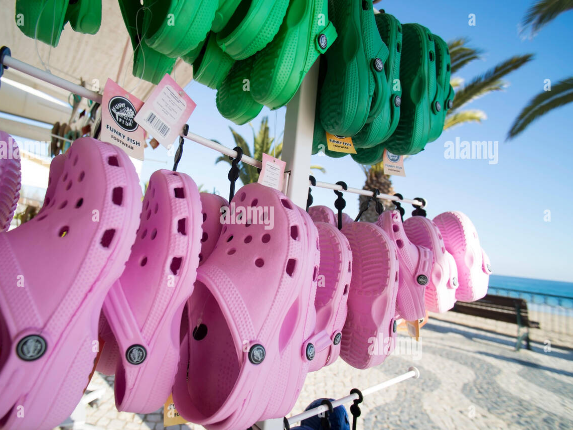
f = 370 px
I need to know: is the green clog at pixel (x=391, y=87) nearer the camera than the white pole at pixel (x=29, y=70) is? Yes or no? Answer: No
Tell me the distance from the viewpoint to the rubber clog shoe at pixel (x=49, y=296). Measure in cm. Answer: I'd estimate 34.3 centimeters.
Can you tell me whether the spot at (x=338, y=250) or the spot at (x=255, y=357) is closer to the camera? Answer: The spot at (x=255, y=357) sits closer.
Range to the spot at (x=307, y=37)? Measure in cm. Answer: Its depth is about 54.8 centimeters.
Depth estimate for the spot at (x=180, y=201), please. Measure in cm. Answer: Depth: 41.3 centimeters.
